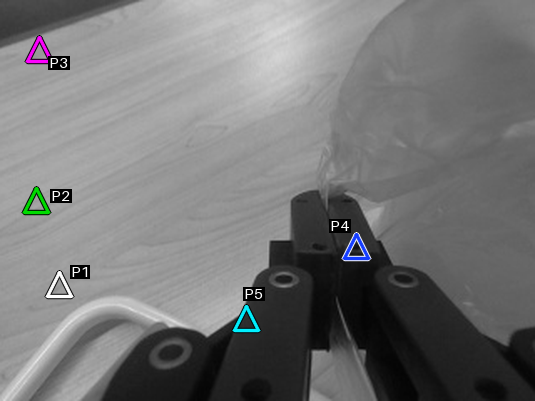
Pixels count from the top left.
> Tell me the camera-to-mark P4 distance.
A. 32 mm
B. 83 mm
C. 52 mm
B
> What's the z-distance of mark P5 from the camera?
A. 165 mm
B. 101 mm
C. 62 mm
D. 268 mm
C
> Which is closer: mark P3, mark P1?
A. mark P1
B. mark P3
A
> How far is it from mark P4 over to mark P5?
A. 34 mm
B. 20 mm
A
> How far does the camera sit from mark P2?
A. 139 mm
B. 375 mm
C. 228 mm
C
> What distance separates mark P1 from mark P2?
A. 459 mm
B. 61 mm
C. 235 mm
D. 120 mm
B
